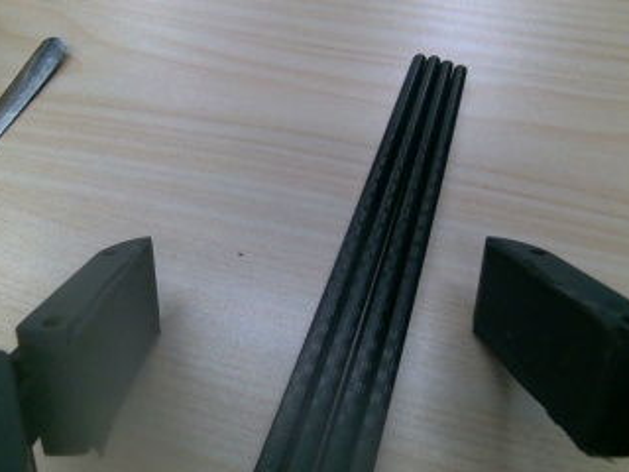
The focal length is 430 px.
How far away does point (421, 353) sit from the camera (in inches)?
4.04

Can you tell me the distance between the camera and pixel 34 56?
0.460 feet

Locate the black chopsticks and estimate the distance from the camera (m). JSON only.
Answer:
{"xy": [384, 266], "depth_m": 0.110}

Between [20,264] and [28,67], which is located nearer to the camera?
[20,264]

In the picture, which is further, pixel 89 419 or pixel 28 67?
pixel 28 67

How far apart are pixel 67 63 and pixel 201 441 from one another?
133 millimetres

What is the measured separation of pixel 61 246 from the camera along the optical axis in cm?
10.9

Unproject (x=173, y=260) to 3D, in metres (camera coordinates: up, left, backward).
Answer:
(-0.006, 0.037, -0.110)

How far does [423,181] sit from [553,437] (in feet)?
0.223

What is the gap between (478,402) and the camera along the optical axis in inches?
3.87

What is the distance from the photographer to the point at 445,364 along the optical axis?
0.102 meters

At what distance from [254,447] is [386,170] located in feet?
0.263

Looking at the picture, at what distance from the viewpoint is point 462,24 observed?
16.4 cm

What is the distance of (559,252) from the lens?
11.9cm

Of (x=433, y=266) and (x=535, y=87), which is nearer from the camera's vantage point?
(x=433, y=266)

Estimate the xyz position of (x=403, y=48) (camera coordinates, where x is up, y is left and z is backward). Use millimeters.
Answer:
(67, -32, -156)

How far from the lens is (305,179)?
4.91 inches
